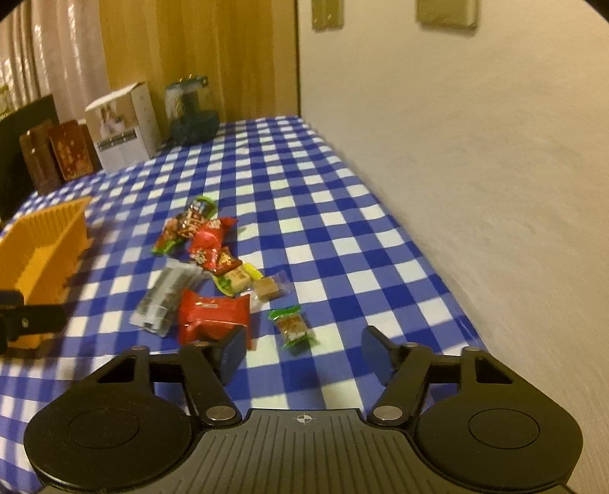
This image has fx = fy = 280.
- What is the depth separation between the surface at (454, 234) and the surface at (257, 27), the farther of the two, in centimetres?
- 27.8 cm.
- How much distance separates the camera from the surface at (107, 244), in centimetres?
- 35.9 cm.
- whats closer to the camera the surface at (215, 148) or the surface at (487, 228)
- The surface at (487, 228).
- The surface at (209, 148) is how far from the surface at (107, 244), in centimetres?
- 34.1 cm.
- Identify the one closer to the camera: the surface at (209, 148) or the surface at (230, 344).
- The surface at (230, 344).
